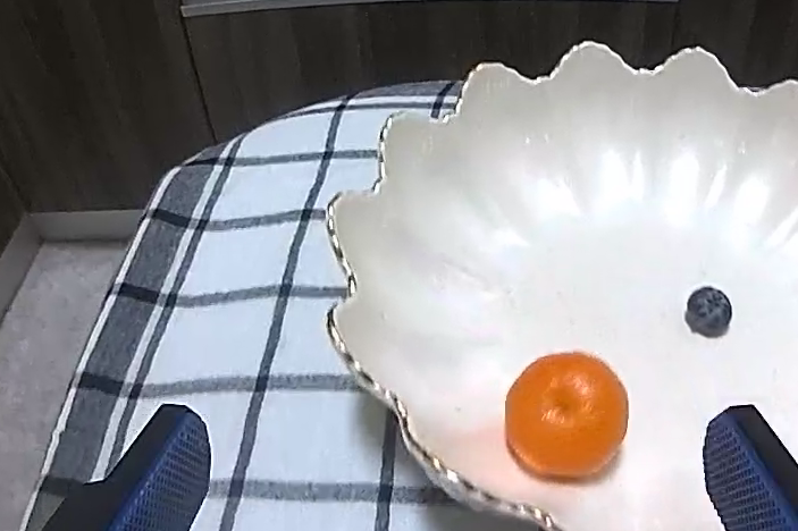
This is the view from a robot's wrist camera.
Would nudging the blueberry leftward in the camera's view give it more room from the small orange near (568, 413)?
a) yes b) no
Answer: b)
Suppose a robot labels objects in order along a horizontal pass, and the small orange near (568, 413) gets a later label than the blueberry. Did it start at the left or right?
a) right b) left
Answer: a)
